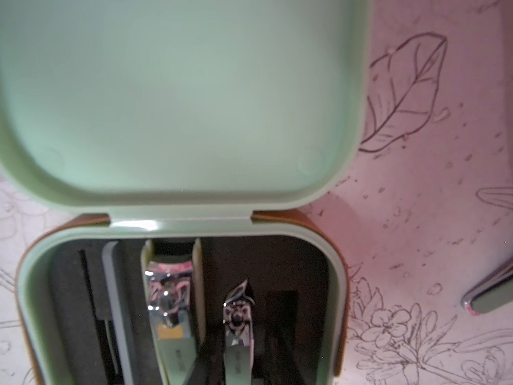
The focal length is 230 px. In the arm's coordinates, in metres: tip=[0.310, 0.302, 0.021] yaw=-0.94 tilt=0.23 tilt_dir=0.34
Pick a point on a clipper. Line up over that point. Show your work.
Clipper: pixel (237, 318)
Going straight down, the gripper lands at: (244, 320)
Gap right in the picture ≈ -0.004 m
Gap up in the picture ≈ 0.014 m
Picture right, in the arm's axes = (cos(yaw), sin(yaw)) = (cos(-0.94), sin(-0.94)) = (0.590, -0.808)
Picture up, in the arm's axes = (-sin(yaw), cos(yaw)) = (0.808, 0.590)
Move = gap right × picture right + gap up × picture up = -0.004 × (0.590, -0.808) + 0.014 × (0.808, 0.590) = (0.009, 0.011) m
Target = tip + move = (0.310, 0.302) + (0.009, 0.011) = (0.319, 0.313) m
Length of the move = √(0.009² + 0.011²) = 0.014 m
Lined up already (within 0.02 m)? 0.014 < 0.02, so yes
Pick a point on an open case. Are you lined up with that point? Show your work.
Open case: pixel (339, 307)
Going straight down, the gripper lands at: (244, 320)
Gap right in the picture ≈ 0.031 m
Gap up in the picture ≈ 0.021 m
Picture right, in the arm's axes = (cos(yaw), sin(yaw)) = (cos(-0.94), sin(-0.94)) = (0.590, -0.808)
Picture up, in the arm's axes = (-sin(yaw), cos(yaw)) = (0.808, 0.590)
Move = gap right × picture right + gap up × picture up = 0.031 × (0.590, -0.808) + 0.021 × (0.808, 0.590) = (0.035, -0.013) m
Target = tip + move = (0.310, 0.302) + (0.035, -0.013) = (0.345, 0.289) m
Length of the move = √(0.035² + (-0.013)²) = 0.037 m
Lined up (within 0.02 m)? 0.037 ≥ 0.02, so no
